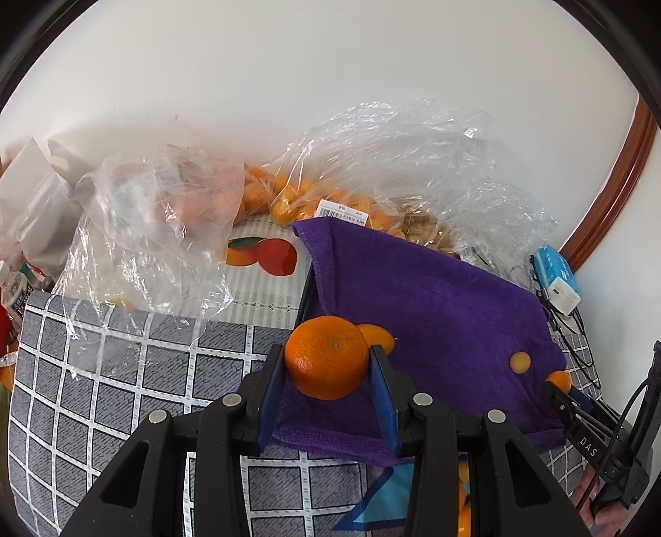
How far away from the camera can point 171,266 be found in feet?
0.600

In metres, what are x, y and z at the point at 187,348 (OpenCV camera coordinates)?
(-0.105, 0.046, 0.168)

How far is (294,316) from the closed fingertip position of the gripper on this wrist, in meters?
0.094

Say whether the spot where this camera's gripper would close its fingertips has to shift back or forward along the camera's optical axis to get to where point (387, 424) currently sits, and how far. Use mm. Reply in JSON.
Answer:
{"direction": "back", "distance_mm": 57}

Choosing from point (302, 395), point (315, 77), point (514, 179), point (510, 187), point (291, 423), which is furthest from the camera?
point (514, 179)

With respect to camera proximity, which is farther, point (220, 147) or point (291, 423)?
point (220, 147)

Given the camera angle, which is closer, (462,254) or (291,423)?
(291,423)

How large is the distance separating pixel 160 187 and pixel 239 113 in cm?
15.8

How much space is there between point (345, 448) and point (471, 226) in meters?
0.314

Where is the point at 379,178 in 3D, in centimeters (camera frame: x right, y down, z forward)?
(6.6, -13.5, 29.3)

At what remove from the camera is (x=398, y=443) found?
0.204 feet

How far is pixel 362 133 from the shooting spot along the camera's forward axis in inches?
9.98

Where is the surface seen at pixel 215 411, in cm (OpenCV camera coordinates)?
(-3.4, 3.8, 6.7)

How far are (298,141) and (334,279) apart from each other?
0.168 meters

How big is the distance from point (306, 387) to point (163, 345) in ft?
0.429

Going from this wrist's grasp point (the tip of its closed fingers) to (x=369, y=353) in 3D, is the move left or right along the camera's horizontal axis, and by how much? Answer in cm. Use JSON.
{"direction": "right", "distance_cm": 1.9}

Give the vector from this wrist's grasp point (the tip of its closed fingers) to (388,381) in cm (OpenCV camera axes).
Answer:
(2.2, -0.1, -4.7)

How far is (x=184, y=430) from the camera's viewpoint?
0.204 feet

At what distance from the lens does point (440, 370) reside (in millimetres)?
210

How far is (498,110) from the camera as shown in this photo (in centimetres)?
24.4

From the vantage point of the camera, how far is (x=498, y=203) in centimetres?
29.3

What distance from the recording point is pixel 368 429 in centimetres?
16.4

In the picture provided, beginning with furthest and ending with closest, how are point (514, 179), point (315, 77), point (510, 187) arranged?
point (514, 179)
point (510, 187)
point (315, 77)

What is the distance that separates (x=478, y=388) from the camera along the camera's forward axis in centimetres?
20.5

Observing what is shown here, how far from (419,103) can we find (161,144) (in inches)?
13.66

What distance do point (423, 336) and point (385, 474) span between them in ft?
0.435
